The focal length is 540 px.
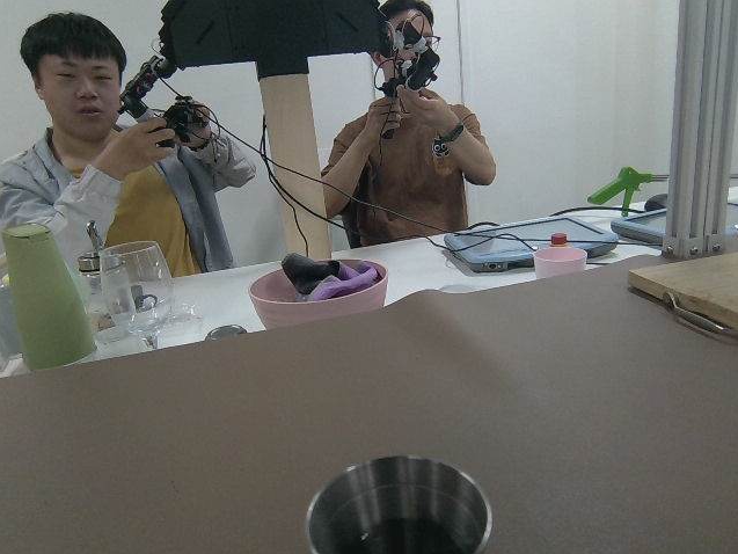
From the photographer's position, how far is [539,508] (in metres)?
0.29

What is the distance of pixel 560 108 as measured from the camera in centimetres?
266.4

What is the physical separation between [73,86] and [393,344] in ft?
3.06

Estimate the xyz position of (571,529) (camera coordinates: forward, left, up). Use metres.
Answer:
(0.275, -0.104, -0.129)

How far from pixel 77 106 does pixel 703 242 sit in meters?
1.12

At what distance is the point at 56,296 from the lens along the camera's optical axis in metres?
0.58

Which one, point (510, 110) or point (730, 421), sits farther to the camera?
point (510, 110)

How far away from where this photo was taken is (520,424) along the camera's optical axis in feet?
1.20

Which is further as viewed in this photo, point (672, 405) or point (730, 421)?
point (672, 405)

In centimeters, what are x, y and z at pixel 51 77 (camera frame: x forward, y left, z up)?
(105.1, 62.0, 39.0)

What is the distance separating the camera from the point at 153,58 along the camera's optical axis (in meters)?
1.10

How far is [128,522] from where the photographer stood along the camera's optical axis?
1.028 ft

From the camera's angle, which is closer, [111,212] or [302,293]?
[302,293]

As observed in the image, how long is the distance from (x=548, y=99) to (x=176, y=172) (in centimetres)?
197.5

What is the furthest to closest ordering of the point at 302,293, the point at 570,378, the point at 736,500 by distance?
1. the point at 302,293
2. the point at 570,378
3. the point at 736,500

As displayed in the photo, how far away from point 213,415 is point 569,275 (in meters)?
0.43

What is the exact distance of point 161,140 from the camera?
3.462 feet

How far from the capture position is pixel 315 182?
1.13m

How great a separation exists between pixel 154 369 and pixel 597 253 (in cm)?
82.5

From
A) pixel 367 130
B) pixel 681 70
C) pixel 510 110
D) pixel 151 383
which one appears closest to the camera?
pixel 151 383

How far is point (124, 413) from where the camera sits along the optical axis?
435 mm

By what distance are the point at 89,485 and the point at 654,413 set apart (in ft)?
1.24

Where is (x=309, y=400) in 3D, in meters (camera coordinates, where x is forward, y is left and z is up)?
(0.425, 0.047, -0.098)
